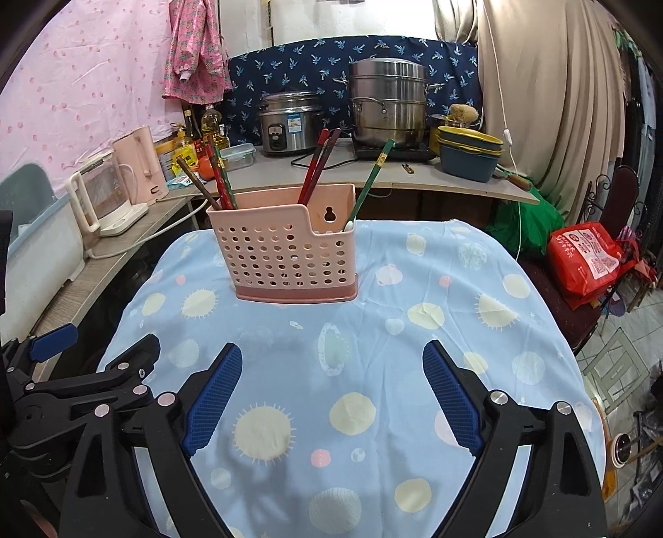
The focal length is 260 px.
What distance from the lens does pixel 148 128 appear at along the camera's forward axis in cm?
46.7

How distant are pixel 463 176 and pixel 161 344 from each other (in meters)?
0.858

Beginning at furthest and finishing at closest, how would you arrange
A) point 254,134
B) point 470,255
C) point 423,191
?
1. point 254,134
2. point 423,191
3. point 470,255

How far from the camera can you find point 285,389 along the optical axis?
0.260 m

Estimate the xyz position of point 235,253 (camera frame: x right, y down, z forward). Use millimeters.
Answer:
(-129, -33, 324)

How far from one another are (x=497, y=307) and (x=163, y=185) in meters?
0.888

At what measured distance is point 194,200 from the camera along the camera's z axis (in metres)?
0.694

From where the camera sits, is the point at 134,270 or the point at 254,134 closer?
the point at 134,270

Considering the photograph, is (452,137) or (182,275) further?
(452,137)

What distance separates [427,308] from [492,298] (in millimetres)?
100

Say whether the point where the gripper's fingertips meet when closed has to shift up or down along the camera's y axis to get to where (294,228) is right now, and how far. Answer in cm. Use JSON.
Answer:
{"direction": "up", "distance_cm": 9.4}

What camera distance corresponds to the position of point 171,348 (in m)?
0.302

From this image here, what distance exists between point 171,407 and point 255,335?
0.872 ft

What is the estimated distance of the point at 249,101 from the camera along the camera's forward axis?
3.234 feet

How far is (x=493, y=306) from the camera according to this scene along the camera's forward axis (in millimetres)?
302

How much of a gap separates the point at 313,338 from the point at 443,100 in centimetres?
112.5

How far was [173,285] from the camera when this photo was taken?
40.5 cm

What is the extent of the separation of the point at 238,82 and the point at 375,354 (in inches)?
51.28

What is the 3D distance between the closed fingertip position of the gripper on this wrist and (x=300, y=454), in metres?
0.155

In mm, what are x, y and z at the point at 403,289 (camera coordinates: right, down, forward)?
(103, 17, 366)

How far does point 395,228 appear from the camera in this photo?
43.6cm

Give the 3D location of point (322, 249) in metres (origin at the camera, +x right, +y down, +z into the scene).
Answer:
(-0.013, -0.034, 0.307)

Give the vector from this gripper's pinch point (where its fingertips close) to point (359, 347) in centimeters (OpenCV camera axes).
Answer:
(3.0, 4.5, 16.7)

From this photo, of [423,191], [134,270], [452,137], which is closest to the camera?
[134,270]

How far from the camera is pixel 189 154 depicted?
79.0 centimetres

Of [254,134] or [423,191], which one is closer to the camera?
[423,191]

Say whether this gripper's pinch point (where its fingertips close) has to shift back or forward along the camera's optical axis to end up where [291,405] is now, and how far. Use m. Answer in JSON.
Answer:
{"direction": "forward", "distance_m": 0.116}
